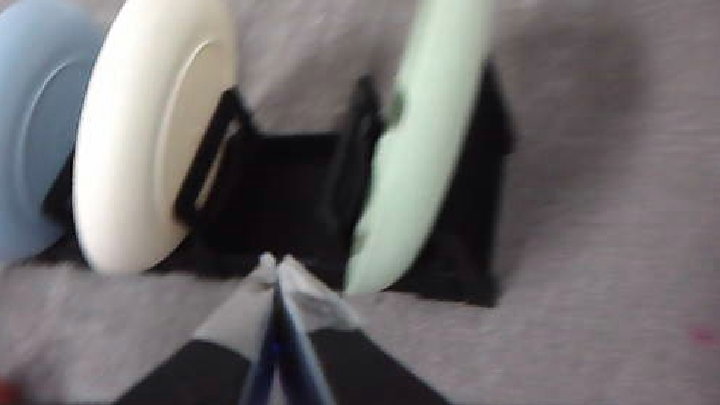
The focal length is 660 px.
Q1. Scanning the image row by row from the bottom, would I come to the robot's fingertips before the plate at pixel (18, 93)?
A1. Yes.

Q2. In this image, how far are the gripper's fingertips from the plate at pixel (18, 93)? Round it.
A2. 13 inches.

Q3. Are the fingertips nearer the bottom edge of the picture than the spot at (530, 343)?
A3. No.

